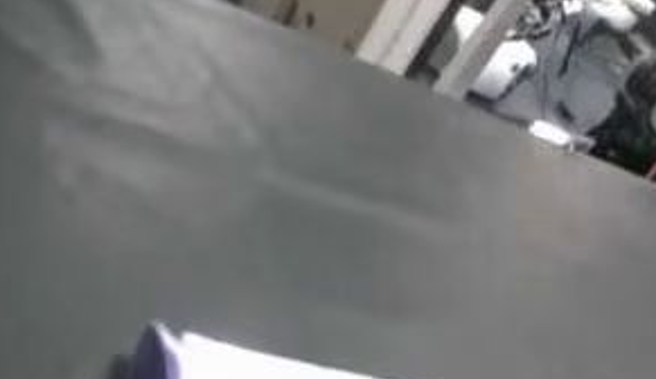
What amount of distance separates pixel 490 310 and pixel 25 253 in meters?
0.269

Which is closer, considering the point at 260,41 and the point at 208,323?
the point at 208,323

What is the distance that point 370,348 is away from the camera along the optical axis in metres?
0.359

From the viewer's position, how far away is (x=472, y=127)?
634 millimetres

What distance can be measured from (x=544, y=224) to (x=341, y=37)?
99.0 centimetres

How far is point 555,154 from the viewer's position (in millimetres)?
686

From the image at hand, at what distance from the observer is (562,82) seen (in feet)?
13.282

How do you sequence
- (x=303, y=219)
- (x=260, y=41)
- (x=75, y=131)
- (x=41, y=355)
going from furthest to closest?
(x=260, y=41) > (x=303, y=219) > (x=75, y=131) > (x=41, y=355)

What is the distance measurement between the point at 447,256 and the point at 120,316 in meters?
0.233

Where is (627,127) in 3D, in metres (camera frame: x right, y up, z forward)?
(0.914, 0.182, 2.461)

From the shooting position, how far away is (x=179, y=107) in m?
0.430

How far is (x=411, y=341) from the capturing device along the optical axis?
38.1cm

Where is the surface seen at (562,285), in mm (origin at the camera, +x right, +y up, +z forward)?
(153, -64, 510)

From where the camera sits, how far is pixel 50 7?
1.431 feet

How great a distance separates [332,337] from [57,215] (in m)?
0.140

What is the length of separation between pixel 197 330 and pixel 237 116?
18.0 cm

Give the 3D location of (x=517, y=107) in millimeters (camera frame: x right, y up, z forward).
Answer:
(807, 347, 3414)

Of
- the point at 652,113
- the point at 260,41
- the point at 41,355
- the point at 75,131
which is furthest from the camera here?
the point at 652,113

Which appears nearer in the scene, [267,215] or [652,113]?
[267,215]

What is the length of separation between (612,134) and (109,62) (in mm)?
2302

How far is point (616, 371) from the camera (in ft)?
1.527

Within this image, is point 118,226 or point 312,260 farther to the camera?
point 312,260

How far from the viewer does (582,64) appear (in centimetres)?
449.6
